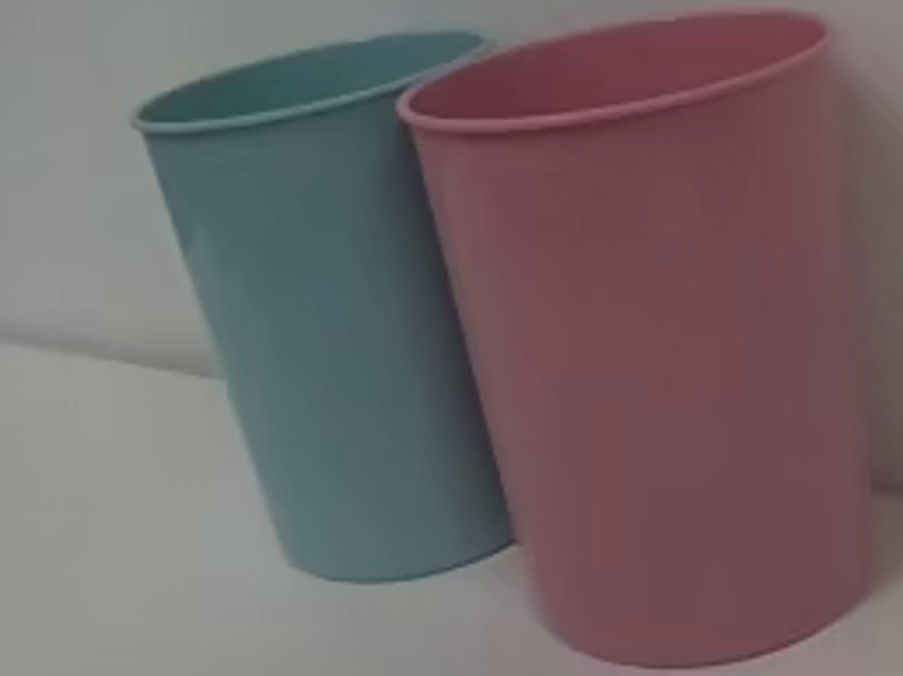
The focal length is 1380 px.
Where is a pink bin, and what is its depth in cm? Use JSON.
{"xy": [652, 285], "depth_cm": 47.0}
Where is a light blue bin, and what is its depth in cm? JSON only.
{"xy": [309, 239], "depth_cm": 56.3}
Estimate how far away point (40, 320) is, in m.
1.049
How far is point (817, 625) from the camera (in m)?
0.541
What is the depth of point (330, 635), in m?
0.603
